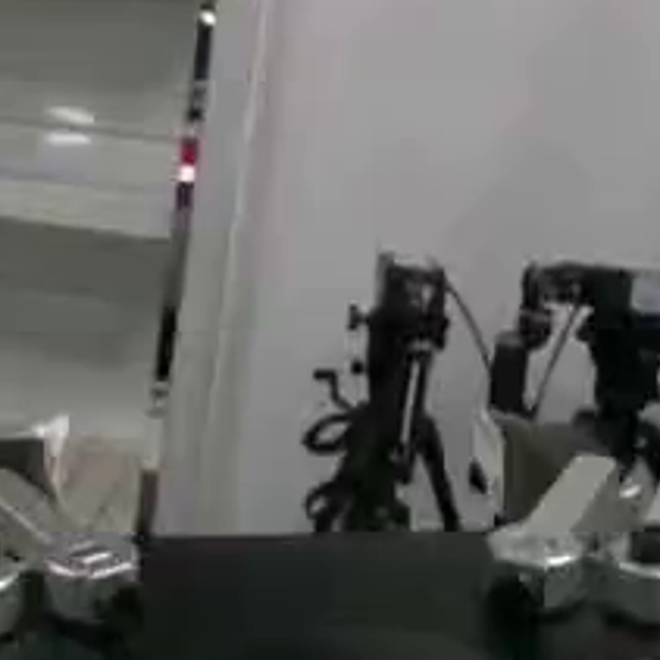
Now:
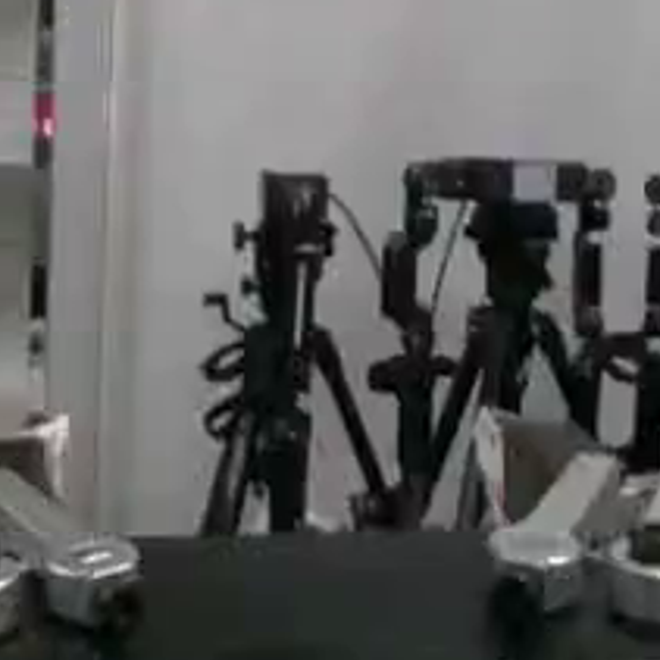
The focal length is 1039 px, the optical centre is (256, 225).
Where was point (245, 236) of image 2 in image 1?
[359, 319]
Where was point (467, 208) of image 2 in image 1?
[581, 312]
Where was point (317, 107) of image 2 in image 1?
[439, 188]
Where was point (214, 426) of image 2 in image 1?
[312, 510]
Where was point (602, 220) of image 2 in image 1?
out of view
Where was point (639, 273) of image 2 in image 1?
out of view
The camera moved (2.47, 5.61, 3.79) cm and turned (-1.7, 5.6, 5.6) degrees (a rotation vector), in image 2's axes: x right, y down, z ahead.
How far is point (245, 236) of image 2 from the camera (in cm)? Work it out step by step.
Same point in image 1: (359, 319)
Lens distortion: small
With the camera's turn undone = (359, 319) rotated by (1.7, -5.6, -5.6) degrees = (264, 282)
Shift in y = 282 - 236 = 46 px
Pixels from centre = 282 - 225 = 57 px
Depth = (focal length · move down - pixels from centre · move ahead) / shift = (1039 · 5.61 - 57 · 3.79) / 46 = (5828.79 - 216.03) / 46 = 5612.76 / 46 = 122.0 cm
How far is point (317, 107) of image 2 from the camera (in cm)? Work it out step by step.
Same point in image 1: (439, 188)
Lens distortion: small
With the camera's turn undone = (439, 188) rotated by (1.7, -5.6, -5.6) degrees = (330, 145)
Shift in y = 145 - 107 = 38 px
Pixels from centre = 145 - 225 = -80 px
Depth = (focal length · move down - pixels from centre · move ahead) / shift = (1039 · 5.61 - (-80) · 3.79) / 38 = (5828.79 - (-303.2)) / 38 = 6131.99 / 38 = 161.4 cm
